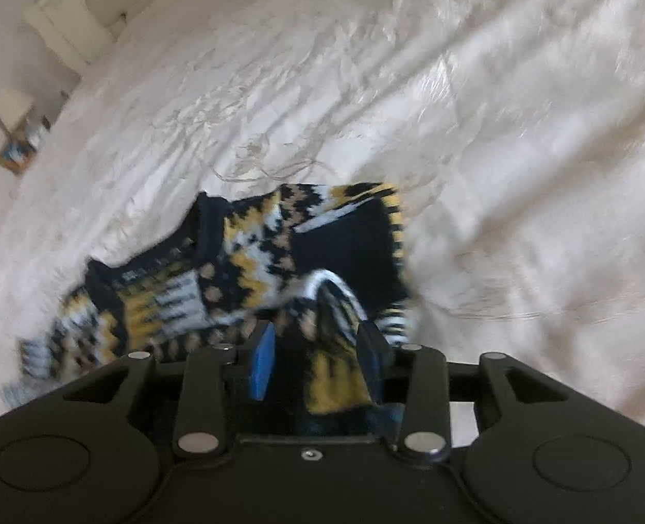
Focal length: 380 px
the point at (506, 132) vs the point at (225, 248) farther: the point at (225, 248)
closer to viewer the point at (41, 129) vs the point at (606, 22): the point at (606, 22)
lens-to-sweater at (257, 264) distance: 251 millimetres
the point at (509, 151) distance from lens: 217 millimetres
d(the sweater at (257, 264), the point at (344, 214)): 66 millimetres
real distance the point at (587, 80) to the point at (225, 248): 304 millimetres
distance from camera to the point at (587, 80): 210 millimetres
